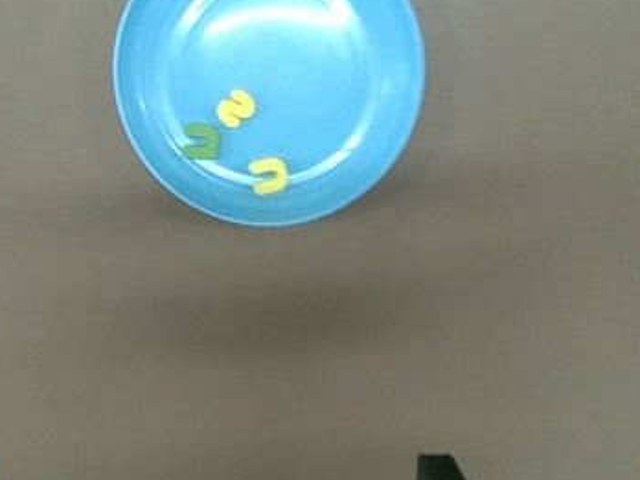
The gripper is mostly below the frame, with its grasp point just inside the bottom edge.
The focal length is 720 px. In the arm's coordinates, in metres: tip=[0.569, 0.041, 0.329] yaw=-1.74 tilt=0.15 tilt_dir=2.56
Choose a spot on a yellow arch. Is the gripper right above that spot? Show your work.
Yellow arch: pixel (273, 182)
Going straight down, the gripper lands at: (268, 184)
Gap right in the picture: about 0.003 m
Gap up in the picture: about 0.001 m
Picture right, in the arm's axes = (cos(yaw), sin(yaw)) = (cos(-1.74), sin(-1.74)) = (-0.168, -0.986)
Picture up, in the arm's axes = (-sin(yaw), cos(yaw)) = (0.986, -0.168)
Move = gap right * picture right + gap up * picture up = 0.003 * (-0.168, -0.986) + 0.001 * (0.986, -0.168) = (0.000, -0.003) m
Target = tip + move = (0.569, 0.041) + (0.000, -0.003) = (0.569, 0.038) m
Length of the move = sqrt(0.000^2 + (-0.003)^2) = 0.003 m
Lined up (within 0.02 m)? 0.003 < 0.02, so yes
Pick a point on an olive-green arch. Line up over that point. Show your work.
Olive-green arch: pixel (205, 142)
Going straight down, the gripper lands at: (268, 184)
Gap right in the picture: about -0.042 m
Gap up in the picture: about 0.027 m
Picture right, in the arm's axes = (cos(yaw), sin(yaw)) = (cos(-1.74), sin(-1.74)) = (-0.168, -0.986)
Picture up, in the arm's axes = (-sin(yaw), cos(yaw)) = (0.986, -0.168)
Move = gap right * picture right + gap up * picture up = -0.042 * (-0.168, -0.986) + 0.027 * (0.986, -0.168) = (0.034, 0.037) m
Target = tip + move = (0.569, 0.041) + (0.034, 0.037) = (0.603, 0.078) m
Length of the move = sqrt(0.034^2 + 0.037^2) = 0.050 m
Lined up to begin with (within 0.02 m)? 0.050 >= 0.02, so no
